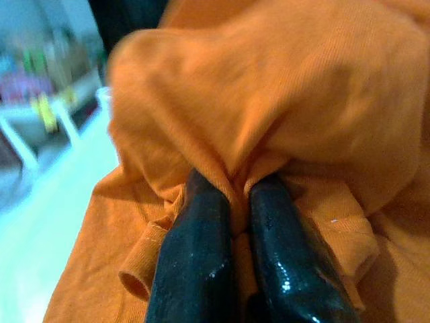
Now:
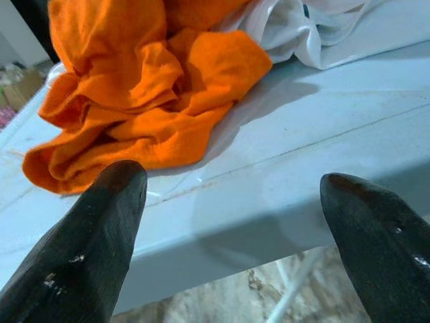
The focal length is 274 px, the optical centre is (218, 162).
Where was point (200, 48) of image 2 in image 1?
out of view
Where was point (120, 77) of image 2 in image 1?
out of view
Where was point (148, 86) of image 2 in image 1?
out of view
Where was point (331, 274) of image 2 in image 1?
out of view
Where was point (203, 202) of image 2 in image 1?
out of view
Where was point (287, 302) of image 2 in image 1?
out of view
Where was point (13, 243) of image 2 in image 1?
out of view
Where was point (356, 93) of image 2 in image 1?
out of view
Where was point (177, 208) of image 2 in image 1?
out of view
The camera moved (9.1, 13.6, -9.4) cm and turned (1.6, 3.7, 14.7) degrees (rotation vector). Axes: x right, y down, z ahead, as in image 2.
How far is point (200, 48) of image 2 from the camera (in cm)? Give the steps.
Same point in image 1: out of view, so can't triangulate
Depth ≈ 18.4 cm
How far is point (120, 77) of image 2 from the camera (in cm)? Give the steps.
Same point in image 1: out of view, so can't triangulate
Depth ≈ 18.7 cm
